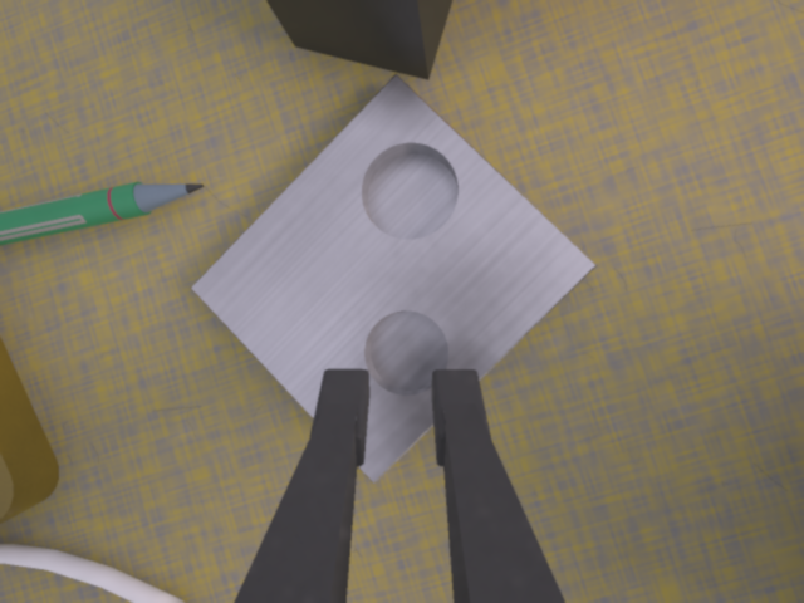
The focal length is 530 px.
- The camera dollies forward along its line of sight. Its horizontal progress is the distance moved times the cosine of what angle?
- 83°
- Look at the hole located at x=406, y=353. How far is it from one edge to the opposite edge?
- 2.3 cm
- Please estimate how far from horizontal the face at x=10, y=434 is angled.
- 90°
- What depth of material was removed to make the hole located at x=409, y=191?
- 1.0 cm
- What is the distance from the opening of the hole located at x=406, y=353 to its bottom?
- 0.9 cm
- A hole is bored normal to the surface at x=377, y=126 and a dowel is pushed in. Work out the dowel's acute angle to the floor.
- 90°
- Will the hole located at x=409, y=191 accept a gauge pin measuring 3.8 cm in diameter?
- No
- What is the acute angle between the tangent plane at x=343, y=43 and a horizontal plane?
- 90°
